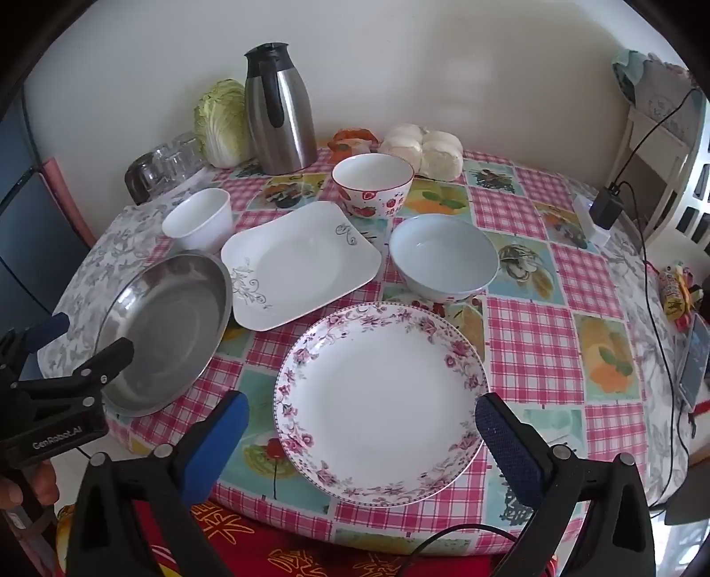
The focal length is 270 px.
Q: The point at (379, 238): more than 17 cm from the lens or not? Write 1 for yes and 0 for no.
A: 1
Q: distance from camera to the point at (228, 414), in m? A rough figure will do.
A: 0.08 m
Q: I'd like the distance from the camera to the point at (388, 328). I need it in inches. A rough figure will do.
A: 10 in
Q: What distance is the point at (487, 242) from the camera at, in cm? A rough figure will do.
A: 27 cm
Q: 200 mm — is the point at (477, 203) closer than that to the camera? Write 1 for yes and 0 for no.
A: 0
